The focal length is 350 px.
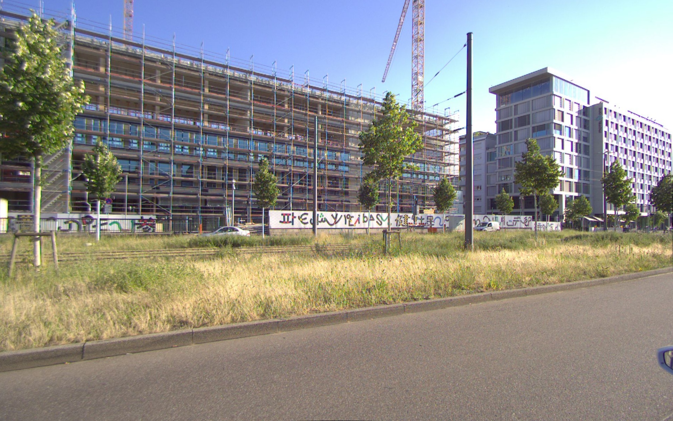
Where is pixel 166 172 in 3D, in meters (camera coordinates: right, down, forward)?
(-19.63, -4.46, 39.29)

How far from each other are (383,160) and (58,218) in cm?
3418

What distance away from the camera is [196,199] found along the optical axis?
42.5 meters

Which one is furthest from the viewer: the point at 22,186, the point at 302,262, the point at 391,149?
the point at 22,186

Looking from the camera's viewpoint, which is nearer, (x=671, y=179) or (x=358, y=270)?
(x=358, y=270)

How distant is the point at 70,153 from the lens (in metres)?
37.8

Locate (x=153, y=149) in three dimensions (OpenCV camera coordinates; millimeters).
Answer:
(-21608, -7059, 40210)

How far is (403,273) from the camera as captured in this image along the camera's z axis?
309 inches

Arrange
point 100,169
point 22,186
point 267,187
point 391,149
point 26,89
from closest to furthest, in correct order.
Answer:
point 26,89
point 391,149
point 100,169
point 267,187
point 22,186

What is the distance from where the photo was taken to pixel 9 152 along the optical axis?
7.67 meters

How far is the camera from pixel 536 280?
7242 millimetres

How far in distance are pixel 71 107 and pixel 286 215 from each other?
3344cm

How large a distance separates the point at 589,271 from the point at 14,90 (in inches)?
530

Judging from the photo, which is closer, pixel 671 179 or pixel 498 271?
pixel 498 271

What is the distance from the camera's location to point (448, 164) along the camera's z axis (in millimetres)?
67221

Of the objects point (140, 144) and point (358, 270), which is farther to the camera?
point (140, 144)

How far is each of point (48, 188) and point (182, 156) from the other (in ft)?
42.8

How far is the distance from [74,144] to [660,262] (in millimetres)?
44677

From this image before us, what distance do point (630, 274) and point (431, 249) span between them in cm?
526

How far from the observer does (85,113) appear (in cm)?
3664

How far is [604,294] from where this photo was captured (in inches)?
264

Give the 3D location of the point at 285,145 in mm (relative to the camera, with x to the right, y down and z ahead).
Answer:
(-7561, -9185, 49021)

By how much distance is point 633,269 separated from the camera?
9215mm
